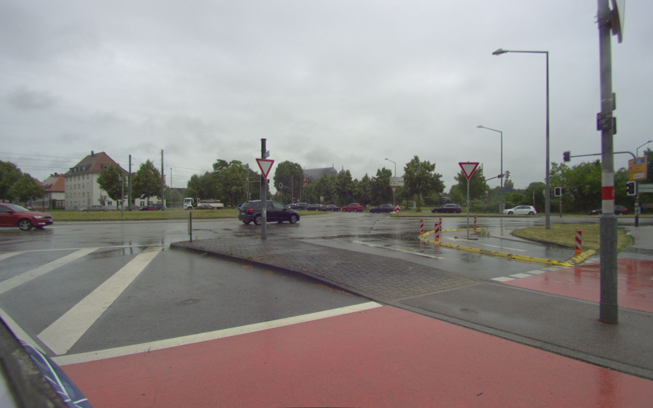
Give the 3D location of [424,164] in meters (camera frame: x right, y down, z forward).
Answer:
(18.86, -6.77, 62.10)

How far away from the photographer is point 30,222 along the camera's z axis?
18.5 m

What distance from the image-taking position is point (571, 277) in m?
9.49

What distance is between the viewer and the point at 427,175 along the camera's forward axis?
6117 centimetres

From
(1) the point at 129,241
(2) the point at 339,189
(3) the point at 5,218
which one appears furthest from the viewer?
(2) the point at 339,189

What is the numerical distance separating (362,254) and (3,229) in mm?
20088

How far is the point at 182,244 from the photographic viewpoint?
11.3m

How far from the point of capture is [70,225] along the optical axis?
73.6 feet

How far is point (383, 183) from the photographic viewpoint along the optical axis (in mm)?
70691

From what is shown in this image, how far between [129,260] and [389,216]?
120ft

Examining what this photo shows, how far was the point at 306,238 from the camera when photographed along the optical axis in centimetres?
1507

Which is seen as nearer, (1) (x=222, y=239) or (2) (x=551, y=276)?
(2) (x=551, y=276)

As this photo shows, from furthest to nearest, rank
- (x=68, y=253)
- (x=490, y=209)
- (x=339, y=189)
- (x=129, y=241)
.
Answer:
(x=339, y=189) → (x=490, y=209) → (x=129, y=241) → (x=68, y=253)

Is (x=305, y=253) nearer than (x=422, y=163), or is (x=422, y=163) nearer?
(x=305, y=253)

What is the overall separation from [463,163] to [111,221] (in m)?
23.6

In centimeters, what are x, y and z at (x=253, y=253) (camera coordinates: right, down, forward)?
(-171, 124, 849)

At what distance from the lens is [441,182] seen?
63.6 meters

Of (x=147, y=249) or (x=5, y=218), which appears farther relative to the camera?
(x=5, y=218)

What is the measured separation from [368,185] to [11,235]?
195 ft

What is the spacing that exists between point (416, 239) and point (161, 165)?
1675 inches

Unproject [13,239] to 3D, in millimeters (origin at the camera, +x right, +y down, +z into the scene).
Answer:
(-13324, 1553, 14678)

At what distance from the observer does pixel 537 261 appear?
8417 mm

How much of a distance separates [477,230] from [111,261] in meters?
17.8
